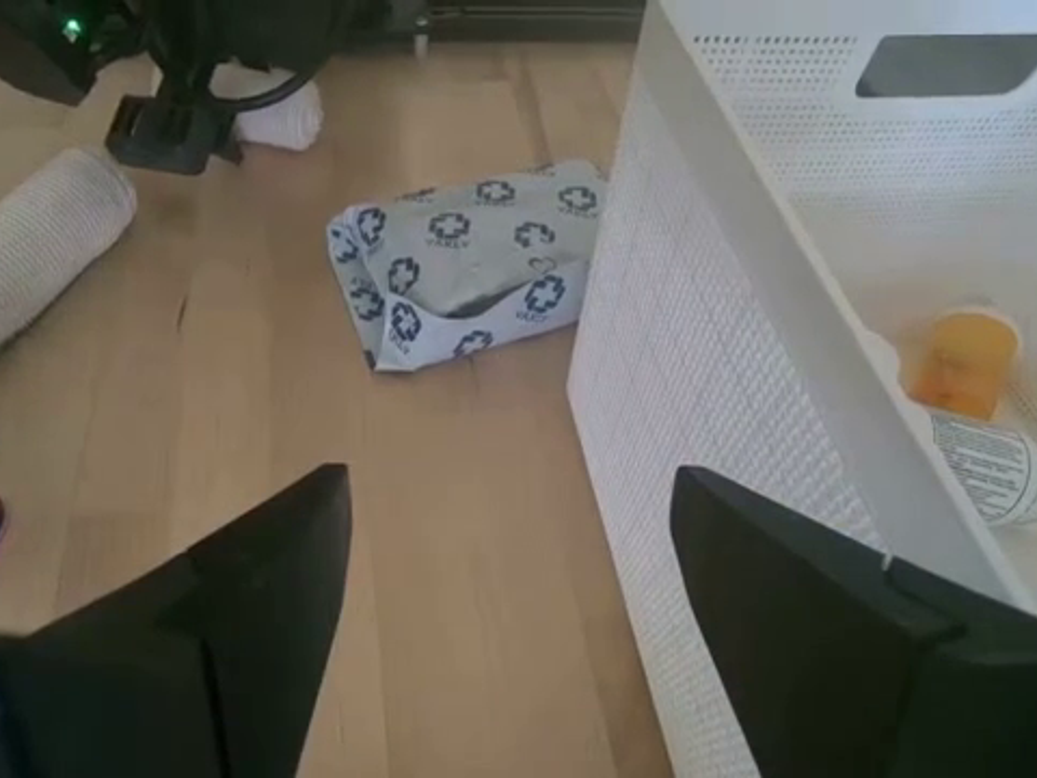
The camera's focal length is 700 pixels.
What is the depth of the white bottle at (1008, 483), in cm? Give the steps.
True size ≈ 4.6 cm
Opposite edges: (999, 526), (1020, 433)
Size in the image = sqrt((1020 - 999)^2 + (526 - 433)^2) = 95 px
Depth = focal length * true size / size in the image = 700 * 4.6 / 95 = 33.9 cm
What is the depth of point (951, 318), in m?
0.388
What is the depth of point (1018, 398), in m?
0.397
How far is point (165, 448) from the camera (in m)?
0.352
